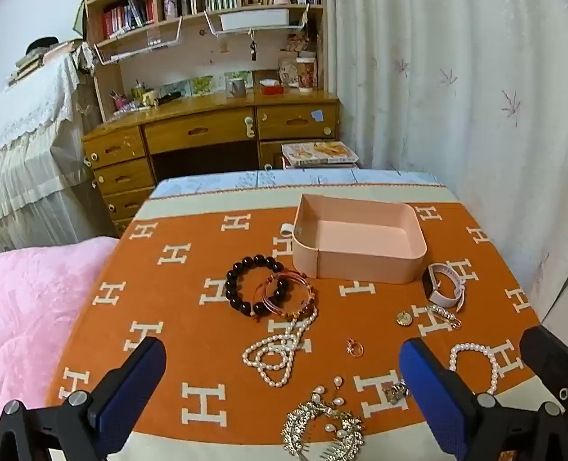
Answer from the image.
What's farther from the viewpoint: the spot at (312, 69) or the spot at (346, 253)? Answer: The spot at (312, 69).
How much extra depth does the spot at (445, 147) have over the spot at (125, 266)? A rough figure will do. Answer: 194 millimetres.
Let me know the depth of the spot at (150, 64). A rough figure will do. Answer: 1304 millimetres.
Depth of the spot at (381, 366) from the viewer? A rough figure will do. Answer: 249 millimetres.
